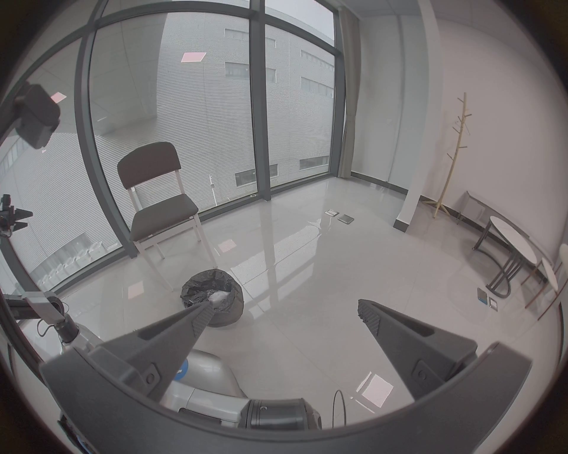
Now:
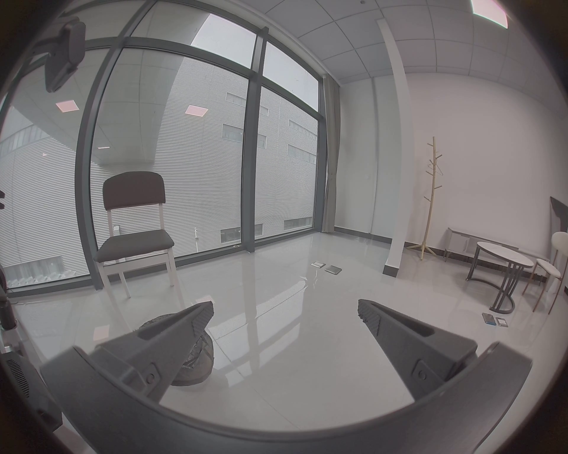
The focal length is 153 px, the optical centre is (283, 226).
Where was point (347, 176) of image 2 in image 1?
[367, 119]
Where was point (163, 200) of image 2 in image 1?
[179, 167]
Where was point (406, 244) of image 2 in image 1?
[422, 198]
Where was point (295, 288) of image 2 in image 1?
[309, 236]
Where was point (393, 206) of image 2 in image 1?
[413, 157]
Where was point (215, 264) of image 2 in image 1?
[235, 215]
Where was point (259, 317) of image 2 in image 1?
[278, 263]
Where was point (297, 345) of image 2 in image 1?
[308, 288]
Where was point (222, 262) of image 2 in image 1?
[242, 213]
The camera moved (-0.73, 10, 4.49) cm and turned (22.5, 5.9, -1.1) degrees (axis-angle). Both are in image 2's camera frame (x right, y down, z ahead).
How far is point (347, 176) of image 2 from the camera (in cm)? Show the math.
Match in image 1: (367, 119)
Lens distortion: too large to triangulate
Depth by eye ≈ 251.2 cm
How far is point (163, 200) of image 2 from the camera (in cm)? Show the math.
Match in image 1: (179, 167)
Lens distortion: too large to triangulate
Depth by eye ≈ 80.9 cm
